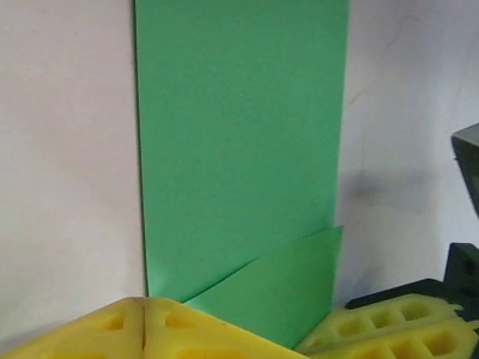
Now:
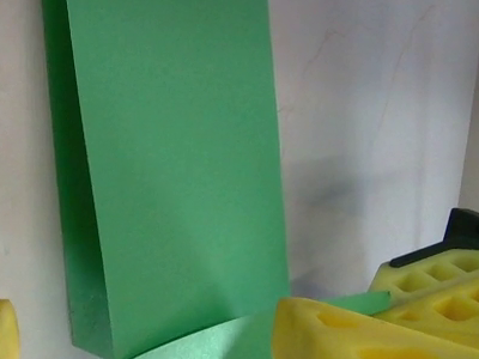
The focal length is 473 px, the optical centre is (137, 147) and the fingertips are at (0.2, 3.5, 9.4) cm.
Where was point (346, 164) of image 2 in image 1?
[418, 153]
